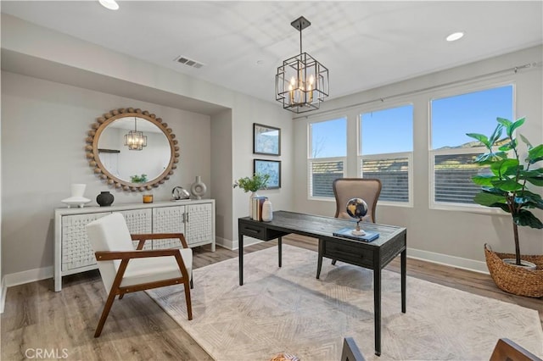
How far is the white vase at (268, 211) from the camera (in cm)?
243.9
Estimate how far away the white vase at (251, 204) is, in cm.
257.7
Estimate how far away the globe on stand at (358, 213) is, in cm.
186.3
